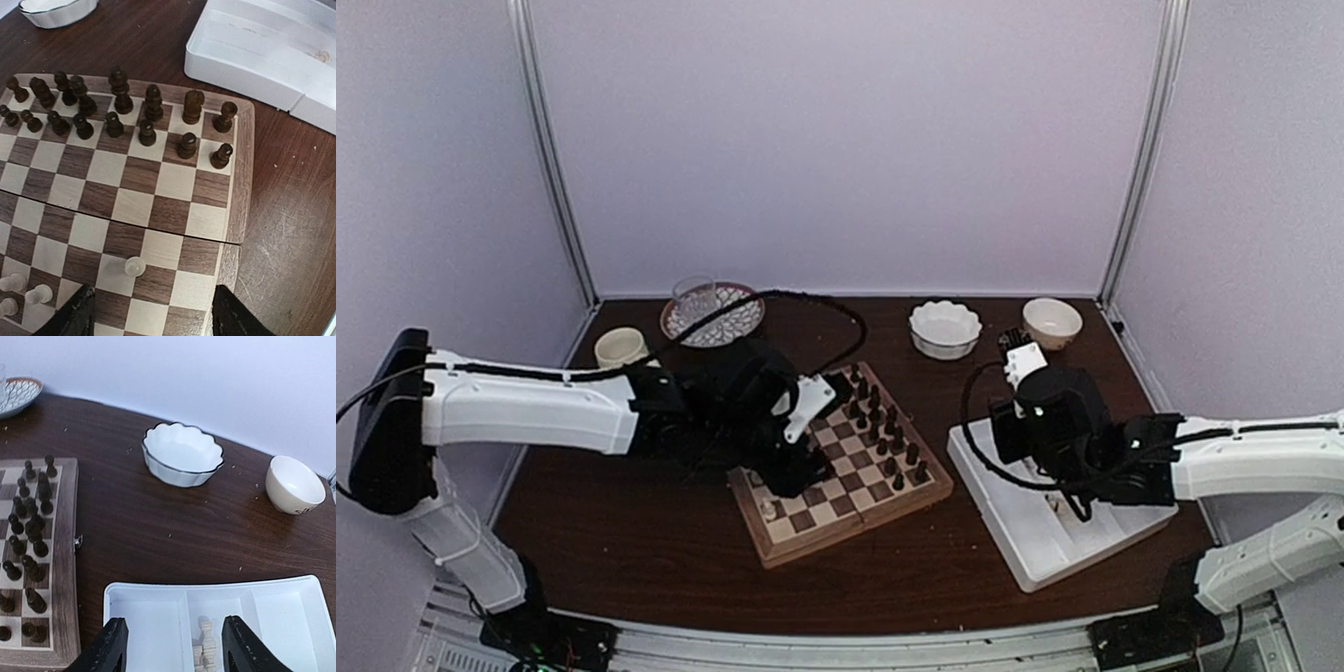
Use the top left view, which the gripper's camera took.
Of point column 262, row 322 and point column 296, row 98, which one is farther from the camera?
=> point column 296, row 98
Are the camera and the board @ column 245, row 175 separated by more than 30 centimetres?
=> no
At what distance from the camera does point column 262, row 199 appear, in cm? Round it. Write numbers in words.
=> twenty-two centimetres
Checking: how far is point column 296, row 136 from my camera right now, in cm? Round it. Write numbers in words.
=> twenty-five centimetres
